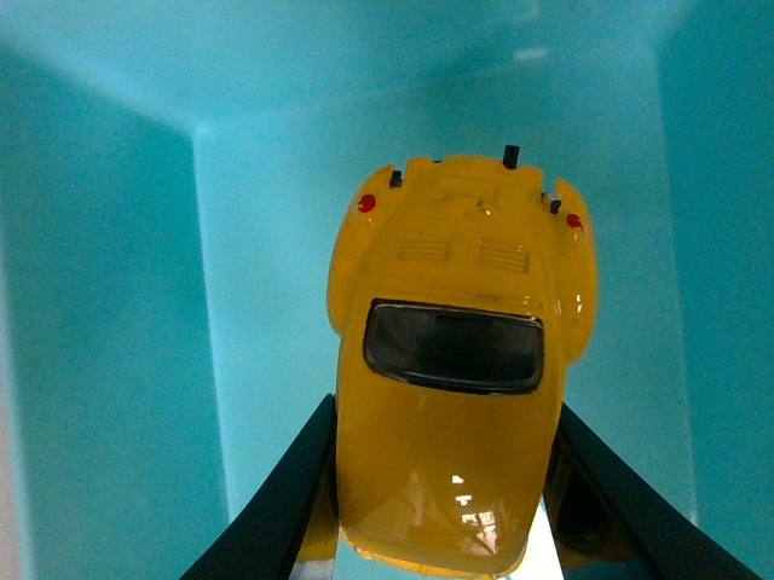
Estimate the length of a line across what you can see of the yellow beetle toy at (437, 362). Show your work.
True span ≈ 3.5 cm
Edge pixels: (339, 355), (565, 373)
Apparent span = √((565 − 339)² + (373 − 355)²) = 227 px
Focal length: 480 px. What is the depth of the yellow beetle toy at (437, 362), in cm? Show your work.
Distance from the camera = focal length × true span ÷ apparent span = 480 × 3.5 ÷ 227 = 7.4 cm
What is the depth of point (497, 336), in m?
0.070
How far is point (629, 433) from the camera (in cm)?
20.3
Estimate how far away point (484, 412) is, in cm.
7.1
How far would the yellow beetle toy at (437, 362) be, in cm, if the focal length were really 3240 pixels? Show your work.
Distance from the camera = focal length × true span ÷ apparent span = 3240 × 3.5 ÷ 227 = 50.0 cm
